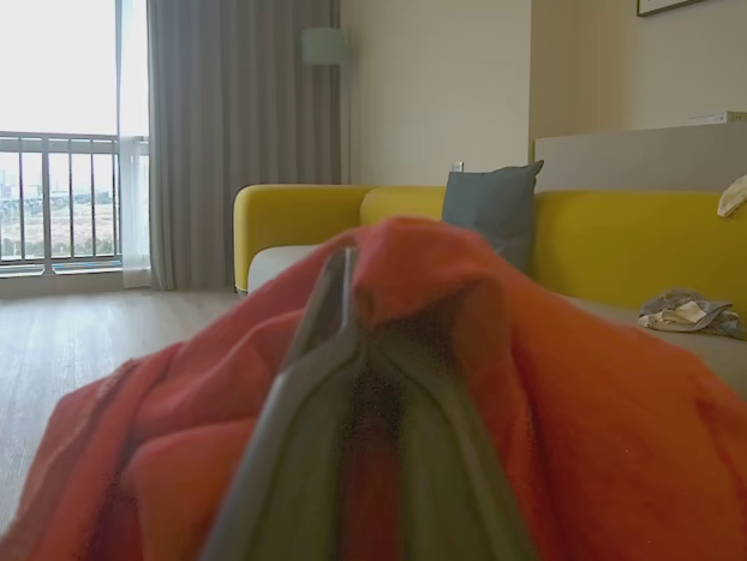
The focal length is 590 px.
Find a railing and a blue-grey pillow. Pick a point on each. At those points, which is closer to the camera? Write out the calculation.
Railing: at (24, 186), depth ~ 335.0 cm
Blue-grey pillow: at (489, 198), depth ~ 206.6 cm
Compare the depths: 206.6 < 335.0
Answer: blue-grey pillow
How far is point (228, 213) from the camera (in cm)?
383.7
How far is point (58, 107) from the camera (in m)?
3.43
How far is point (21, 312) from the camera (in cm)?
292.9
